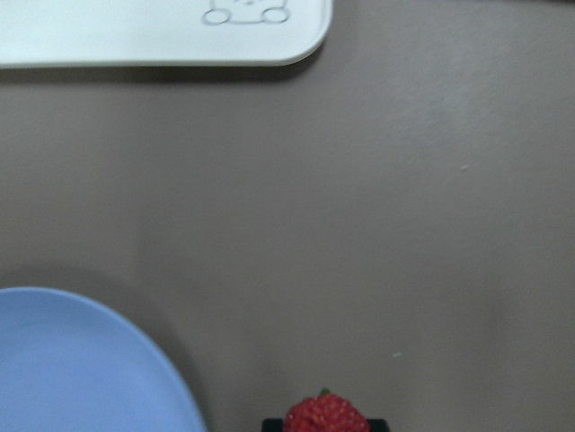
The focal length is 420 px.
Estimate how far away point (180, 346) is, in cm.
24.4
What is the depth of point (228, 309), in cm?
24.5
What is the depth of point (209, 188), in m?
0.260
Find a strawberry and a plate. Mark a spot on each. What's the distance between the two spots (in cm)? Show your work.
Strawberry: at (325, 417), depth ≈ 13.7 cm
Plate: at (82, 361), depth ≈ 24.5 cm
Offset across the image ≈ 13.6 cm
Depth offset = 24.5 − 13.7 = 10.8 cm
Straight-line distance = √(offset across the image² + depth offset²) = √(13.6² + 10.8²) = 17.4 cm
